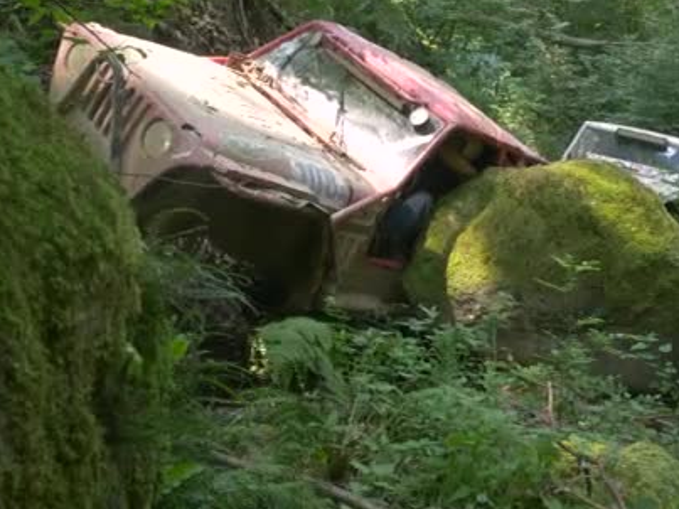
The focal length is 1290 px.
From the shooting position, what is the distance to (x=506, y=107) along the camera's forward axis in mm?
15469

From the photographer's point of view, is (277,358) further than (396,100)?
No

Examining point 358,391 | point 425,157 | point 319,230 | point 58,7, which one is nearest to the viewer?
point 58,7

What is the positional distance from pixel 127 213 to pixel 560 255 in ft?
18.6

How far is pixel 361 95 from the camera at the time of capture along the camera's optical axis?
892 cm

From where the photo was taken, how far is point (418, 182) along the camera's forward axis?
29.0 feet

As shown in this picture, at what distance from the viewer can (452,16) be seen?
693 inches

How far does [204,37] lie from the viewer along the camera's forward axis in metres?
12.2

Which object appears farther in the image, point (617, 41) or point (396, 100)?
point (617, 41)

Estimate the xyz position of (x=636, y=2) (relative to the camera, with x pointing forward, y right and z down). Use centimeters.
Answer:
(2326, 539, -458)

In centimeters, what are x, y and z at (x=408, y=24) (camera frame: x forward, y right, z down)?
(1594, 86, -286)

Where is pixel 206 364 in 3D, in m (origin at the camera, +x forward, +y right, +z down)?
(3.37, -0.35, 0.29)

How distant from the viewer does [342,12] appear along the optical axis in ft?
49.0

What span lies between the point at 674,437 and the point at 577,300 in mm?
2156

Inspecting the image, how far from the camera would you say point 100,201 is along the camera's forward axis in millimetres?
2555

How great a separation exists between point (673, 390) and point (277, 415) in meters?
3.67

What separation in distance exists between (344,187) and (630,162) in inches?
232

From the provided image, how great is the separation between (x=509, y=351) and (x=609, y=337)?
3.31 ft

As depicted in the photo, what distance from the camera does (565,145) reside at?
15265mm

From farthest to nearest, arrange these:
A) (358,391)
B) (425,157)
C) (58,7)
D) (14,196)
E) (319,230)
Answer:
(425,157) → (319,230) → (358,391) → (58,7) → (14,196)

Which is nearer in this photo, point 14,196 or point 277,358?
point 14,196

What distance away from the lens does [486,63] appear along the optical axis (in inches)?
657

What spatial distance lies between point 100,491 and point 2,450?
400 millimetres
